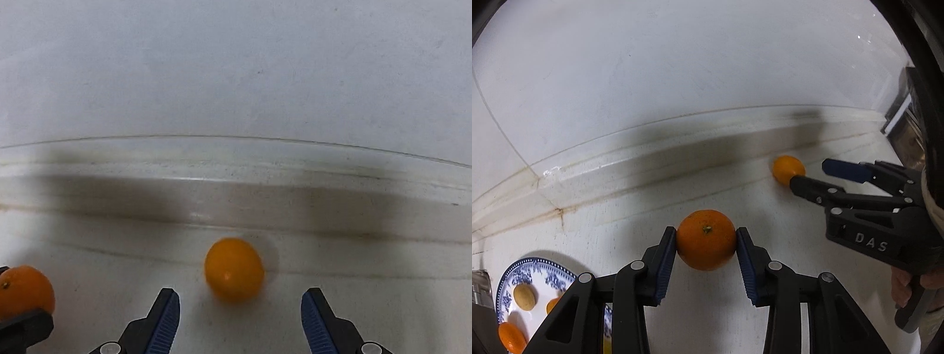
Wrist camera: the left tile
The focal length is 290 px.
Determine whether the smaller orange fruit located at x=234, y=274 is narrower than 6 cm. yes
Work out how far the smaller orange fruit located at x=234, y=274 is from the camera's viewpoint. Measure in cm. 14 cm
